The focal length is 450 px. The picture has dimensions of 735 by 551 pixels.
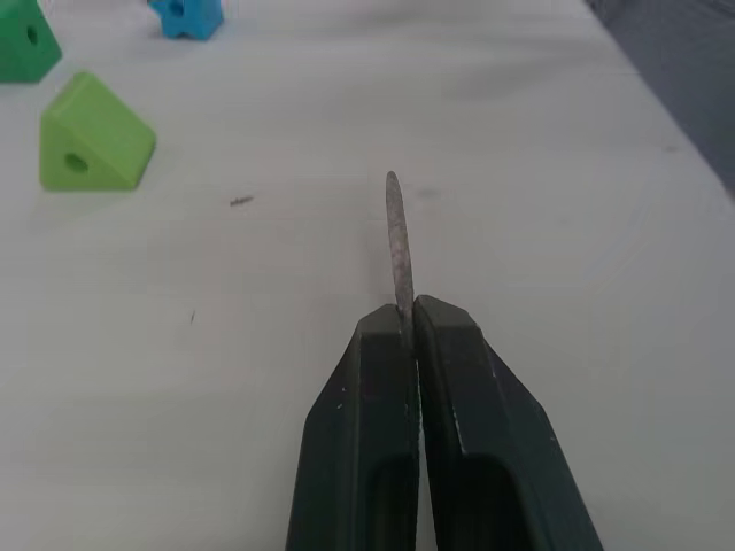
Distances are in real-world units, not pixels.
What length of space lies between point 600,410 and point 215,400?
0.288 ft

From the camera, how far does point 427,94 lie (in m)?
0.192

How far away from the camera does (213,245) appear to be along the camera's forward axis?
0.136 m

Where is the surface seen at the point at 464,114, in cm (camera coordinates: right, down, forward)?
(4.0, -6.5, 18.3)

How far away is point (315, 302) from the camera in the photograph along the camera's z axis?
122 millimetres

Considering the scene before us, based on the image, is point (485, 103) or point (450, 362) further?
point (485, 103)

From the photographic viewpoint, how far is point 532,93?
0.637 feet

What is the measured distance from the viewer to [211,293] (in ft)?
0.408

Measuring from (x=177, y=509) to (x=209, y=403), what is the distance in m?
0.022

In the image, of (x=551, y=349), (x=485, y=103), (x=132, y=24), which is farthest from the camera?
(x=132, y=24)

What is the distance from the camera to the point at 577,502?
0.181 ft

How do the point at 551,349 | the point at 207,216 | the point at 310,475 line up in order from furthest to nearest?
1. the point at 207,216
2. the point at 551,349
3. the point at 310,475

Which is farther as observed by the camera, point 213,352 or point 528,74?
point 528,74

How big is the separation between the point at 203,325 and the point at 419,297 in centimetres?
5.8

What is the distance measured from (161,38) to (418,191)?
17.3 cm

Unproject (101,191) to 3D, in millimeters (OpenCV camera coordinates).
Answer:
(-90, -29, 153)

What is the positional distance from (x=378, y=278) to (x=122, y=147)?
0.330 ft

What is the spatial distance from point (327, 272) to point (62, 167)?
95 mm

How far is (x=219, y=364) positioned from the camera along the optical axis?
0.360 ft

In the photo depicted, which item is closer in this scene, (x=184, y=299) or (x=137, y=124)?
(x=184, y=299)

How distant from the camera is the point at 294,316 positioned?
0.119 metres

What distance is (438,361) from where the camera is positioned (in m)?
0.073

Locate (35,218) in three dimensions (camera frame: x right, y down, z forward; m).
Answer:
(-0.106, -0.018, 0.143)
